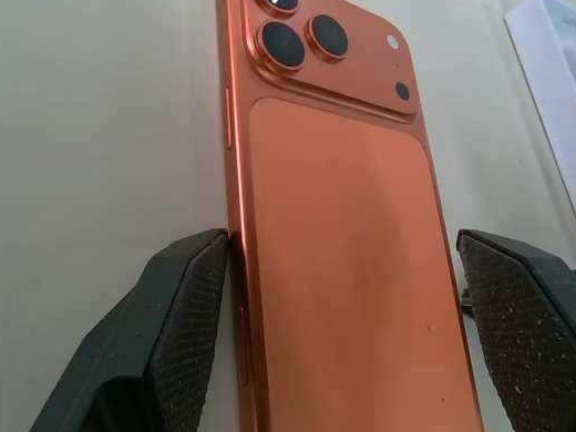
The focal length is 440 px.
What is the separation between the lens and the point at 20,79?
0.301 ft

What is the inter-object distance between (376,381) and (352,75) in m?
0.09

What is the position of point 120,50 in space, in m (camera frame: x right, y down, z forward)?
(-0.040, -0.040, 0.104)

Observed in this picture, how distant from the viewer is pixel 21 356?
7.9 centimetres

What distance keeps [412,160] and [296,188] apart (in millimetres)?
47

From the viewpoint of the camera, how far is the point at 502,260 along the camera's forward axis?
0.268ft

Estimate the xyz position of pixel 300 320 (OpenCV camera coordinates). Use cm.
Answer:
(0.3, 2.4, 10.0)

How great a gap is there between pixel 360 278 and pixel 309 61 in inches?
2.42

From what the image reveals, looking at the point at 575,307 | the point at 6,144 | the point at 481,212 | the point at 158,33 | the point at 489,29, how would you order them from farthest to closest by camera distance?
the point at 489,29
the point at 481,212
the point at 158,33
the point at 6,144
the point at 575,307

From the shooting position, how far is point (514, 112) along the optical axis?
21.2 centimetres

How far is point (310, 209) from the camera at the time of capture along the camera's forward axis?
11.0 cm

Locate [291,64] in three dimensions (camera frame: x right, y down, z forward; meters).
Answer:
(0.001, -0.040, 0.114)

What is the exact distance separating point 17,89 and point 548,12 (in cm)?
28.5

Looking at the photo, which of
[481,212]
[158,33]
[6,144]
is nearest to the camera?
[6,144]

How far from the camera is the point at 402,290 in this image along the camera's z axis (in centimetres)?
12.1

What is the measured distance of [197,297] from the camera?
0.261ft

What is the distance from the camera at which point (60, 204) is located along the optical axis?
0.09 metres

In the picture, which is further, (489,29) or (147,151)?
(489,29)

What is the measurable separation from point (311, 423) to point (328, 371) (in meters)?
0.01

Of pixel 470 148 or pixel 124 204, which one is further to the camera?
pixel 470 148

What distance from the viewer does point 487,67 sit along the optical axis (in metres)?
0.21

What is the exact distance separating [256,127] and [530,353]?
0.248 ft

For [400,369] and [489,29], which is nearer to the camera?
[400,369]
